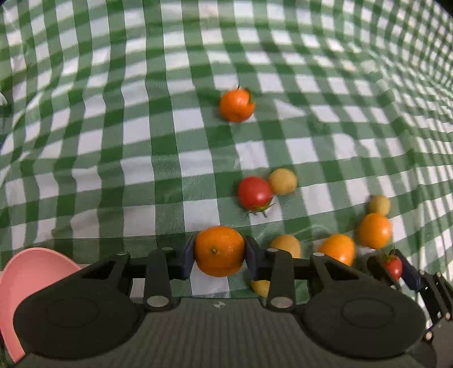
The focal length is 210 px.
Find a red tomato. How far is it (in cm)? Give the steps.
Location: (255, 194)
Edges: (238, 189), (271, 199)
Span in the image = √((271 − 238)² + (199 − 189)²) = 34 px
Real span ≈ 3.0 cm
Distance = focal length × real span / span in the image = 210 × 3.0 / 34 = 18.5 cm
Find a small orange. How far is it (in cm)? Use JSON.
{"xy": [219, 249], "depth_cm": 12.1}
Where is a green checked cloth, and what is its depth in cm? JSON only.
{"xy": [118, 153], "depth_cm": 20.2}
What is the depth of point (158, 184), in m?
0.194
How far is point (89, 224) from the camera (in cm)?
17.5
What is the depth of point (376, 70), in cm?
26.8
